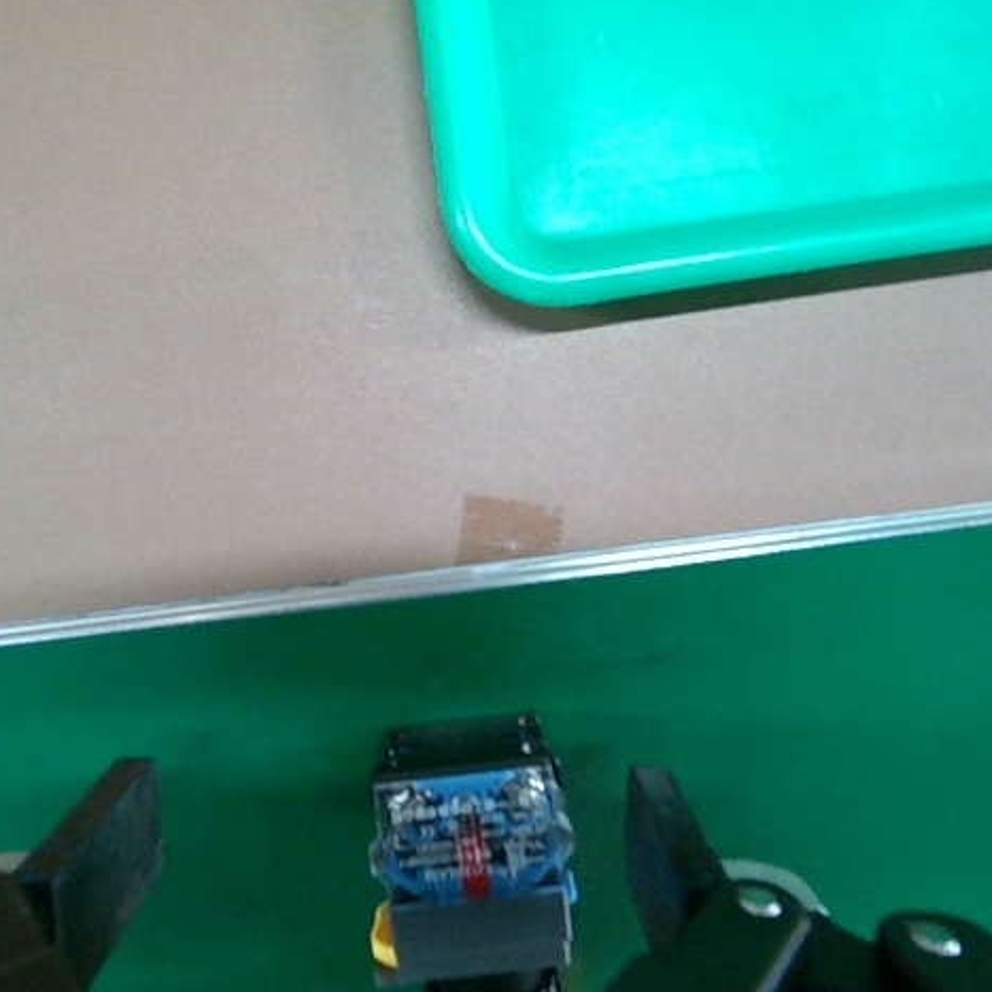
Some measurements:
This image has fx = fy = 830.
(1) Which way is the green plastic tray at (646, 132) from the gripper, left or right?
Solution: right
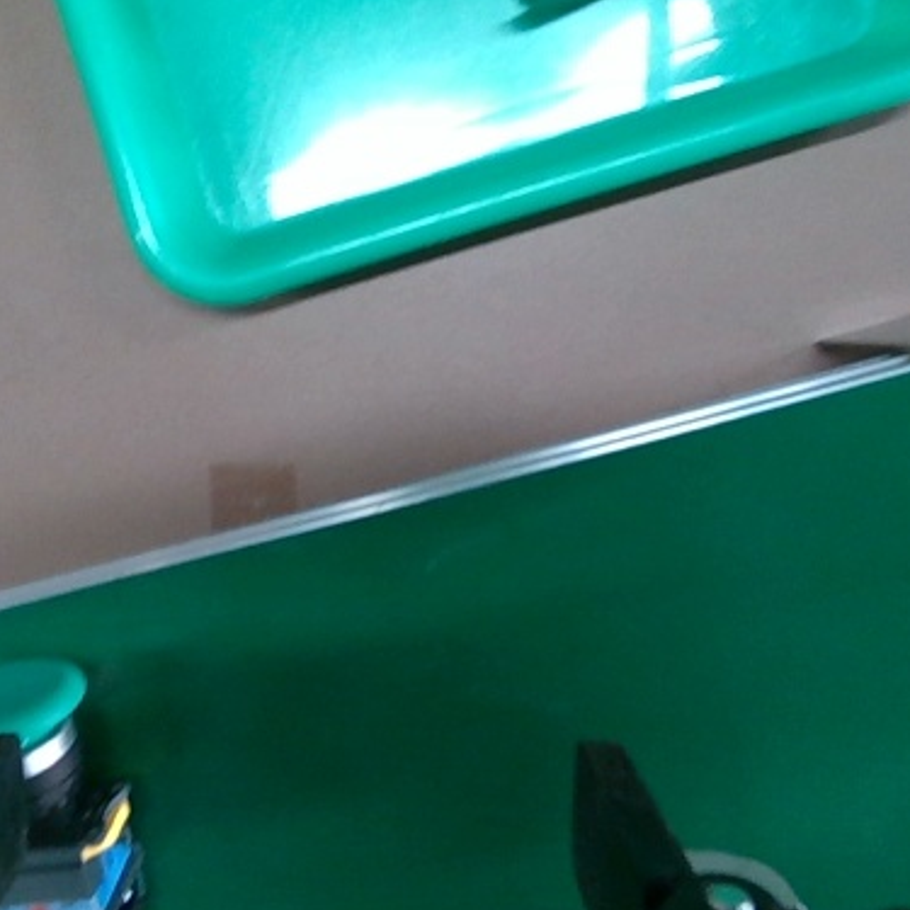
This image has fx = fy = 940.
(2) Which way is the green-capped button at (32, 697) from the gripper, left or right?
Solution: left
